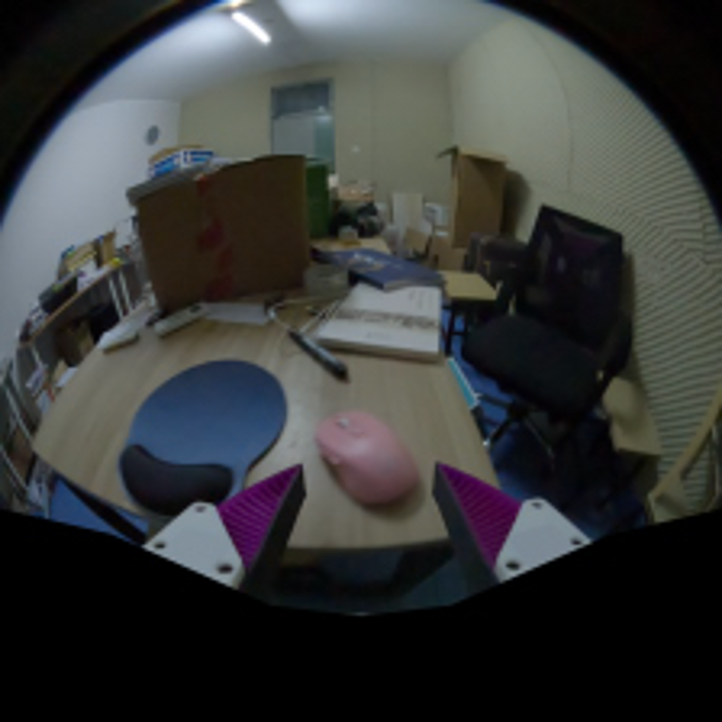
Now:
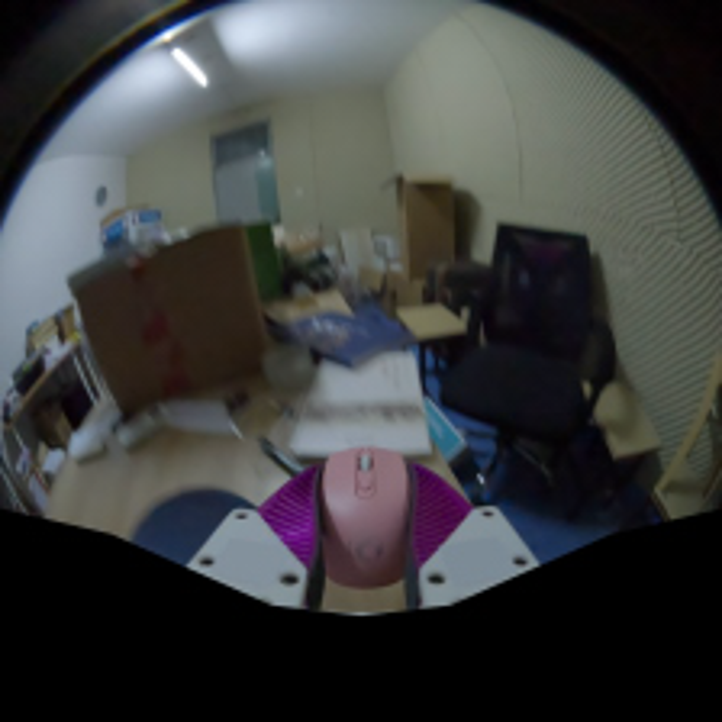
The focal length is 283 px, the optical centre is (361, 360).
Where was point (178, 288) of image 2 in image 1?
[239, 202]
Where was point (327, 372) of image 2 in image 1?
[360, 289]
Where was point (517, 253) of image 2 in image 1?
[556, 237]
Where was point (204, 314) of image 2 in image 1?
[259, 226]
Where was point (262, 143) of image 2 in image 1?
[323, 100]
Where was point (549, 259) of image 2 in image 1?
[584, 248]
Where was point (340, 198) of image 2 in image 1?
[395, 160]
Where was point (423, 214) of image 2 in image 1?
[474, 187]
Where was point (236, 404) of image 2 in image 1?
[274, 302]
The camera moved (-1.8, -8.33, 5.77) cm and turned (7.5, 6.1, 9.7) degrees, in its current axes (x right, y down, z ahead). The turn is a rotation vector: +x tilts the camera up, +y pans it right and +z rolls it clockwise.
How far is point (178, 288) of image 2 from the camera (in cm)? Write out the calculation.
Same point in image 1: (239, 202)
Lens distortion: too large to triangulate
Depth ≈ 42.5 cm
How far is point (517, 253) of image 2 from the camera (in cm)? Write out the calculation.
Same point in image 1: (556, 237)
Lens distortion: too large to triangulate
Depth ≈ 102.8 cm
